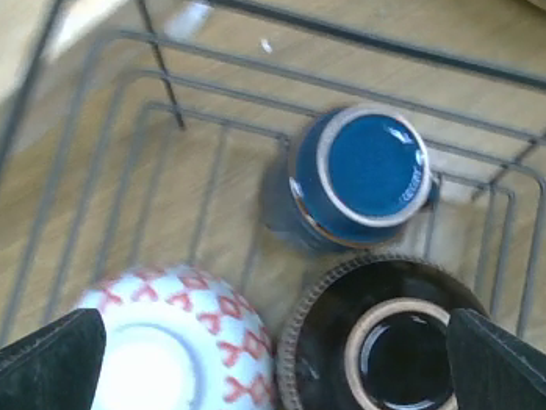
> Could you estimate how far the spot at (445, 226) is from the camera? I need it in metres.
Approx. 0.350 m
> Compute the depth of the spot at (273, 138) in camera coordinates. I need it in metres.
Approx. 0.362 m
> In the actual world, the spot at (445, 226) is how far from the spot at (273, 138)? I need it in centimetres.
Approx. 11.2 cm
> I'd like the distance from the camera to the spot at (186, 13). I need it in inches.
Approx. 14.8 in
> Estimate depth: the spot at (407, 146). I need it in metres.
Approx. 0.257 m
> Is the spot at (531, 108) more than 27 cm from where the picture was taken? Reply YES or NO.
YES
